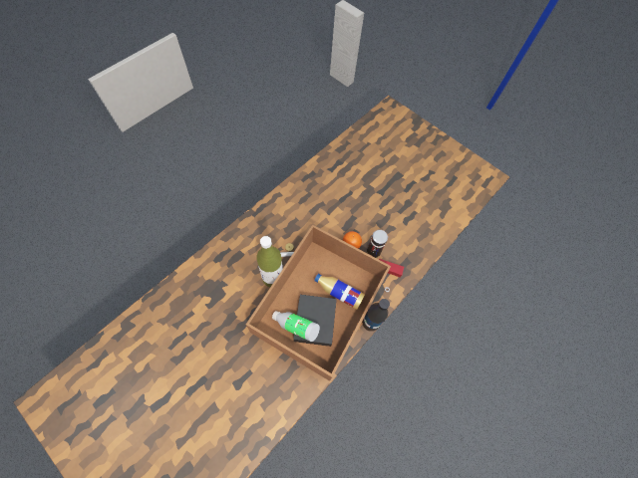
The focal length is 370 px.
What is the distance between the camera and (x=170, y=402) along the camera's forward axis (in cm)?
112.4

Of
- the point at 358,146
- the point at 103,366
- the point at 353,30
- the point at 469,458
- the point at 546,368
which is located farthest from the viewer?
the point at 353,30

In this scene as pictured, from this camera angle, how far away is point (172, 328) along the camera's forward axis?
122.1 centimetres

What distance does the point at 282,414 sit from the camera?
112.3cm

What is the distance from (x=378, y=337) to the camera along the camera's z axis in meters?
2.04

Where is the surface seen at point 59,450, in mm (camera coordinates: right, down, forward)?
(-743, 606, 1058)

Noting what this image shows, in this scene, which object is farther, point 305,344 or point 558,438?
point 558,438

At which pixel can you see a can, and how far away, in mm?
(377, 243), 1250 mm

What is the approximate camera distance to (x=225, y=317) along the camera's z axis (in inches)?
48.99

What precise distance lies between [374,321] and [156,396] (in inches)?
27.79

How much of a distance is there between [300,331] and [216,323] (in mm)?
297

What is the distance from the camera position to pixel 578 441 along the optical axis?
186.0 centimetres

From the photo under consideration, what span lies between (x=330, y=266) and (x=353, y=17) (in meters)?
1.87

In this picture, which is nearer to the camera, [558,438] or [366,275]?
[366,275]

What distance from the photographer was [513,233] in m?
2.37

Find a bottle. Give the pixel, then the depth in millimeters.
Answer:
(340,290), 1239 millimeters

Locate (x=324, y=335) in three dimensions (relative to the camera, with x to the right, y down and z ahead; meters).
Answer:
(0.018, 0.309, 1.186)

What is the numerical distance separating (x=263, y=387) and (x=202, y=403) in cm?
18.7

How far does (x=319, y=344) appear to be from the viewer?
47.18 inches

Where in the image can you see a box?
(319, 316)
